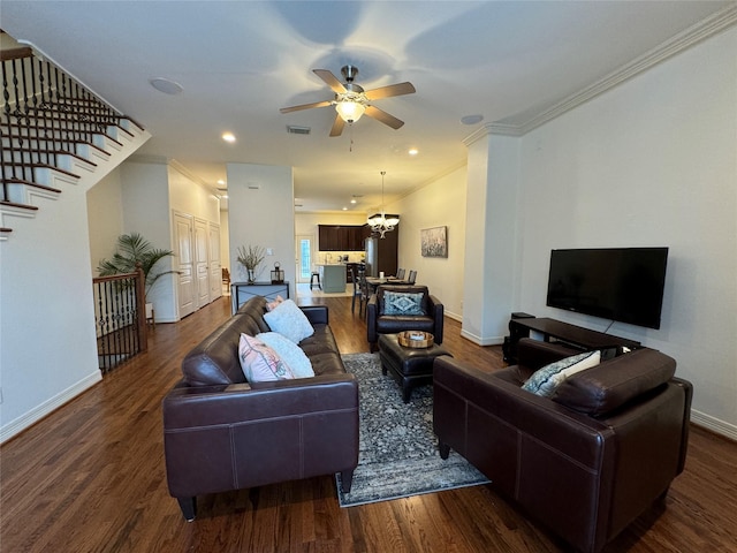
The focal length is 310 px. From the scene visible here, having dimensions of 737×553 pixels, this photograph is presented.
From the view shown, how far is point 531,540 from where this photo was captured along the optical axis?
145cm

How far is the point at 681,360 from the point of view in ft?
8.16

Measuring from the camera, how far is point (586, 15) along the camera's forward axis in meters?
2.13

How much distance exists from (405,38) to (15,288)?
11.6ft

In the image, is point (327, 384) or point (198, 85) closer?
point (327, 384)

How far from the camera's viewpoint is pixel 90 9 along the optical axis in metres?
2.07

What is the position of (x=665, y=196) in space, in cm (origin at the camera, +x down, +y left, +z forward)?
(-67, -250, 258)

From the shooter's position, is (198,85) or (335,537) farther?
(198,85)

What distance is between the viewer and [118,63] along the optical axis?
2.68 meters

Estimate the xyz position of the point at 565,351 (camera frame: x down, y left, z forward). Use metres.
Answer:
(0.54, -1.41, 2.19)

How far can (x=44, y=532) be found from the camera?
1.49 metres

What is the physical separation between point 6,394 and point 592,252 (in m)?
5.06

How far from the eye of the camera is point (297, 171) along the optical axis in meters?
6.15

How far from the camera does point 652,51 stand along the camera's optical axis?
2516 millimetres

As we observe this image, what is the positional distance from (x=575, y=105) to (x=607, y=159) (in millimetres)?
778

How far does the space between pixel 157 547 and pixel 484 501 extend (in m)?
1.63

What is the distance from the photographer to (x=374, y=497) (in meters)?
1.69

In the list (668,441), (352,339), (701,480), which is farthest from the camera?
(352,339)

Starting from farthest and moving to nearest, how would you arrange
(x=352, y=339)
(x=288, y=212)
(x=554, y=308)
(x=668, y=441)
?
(x=288, y=212) → (x=352, y=339) → (x=554, y=308) → (x=668, y=441)

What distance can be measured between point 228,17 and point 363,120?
188 centimetres

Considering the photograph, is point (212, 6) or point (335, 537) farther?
point (212, 6)

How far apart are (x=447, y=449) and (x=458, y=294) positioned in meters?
4.24

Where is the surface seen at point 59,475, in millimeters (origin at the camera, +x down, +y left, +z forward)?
(1218, 1897, 1879)
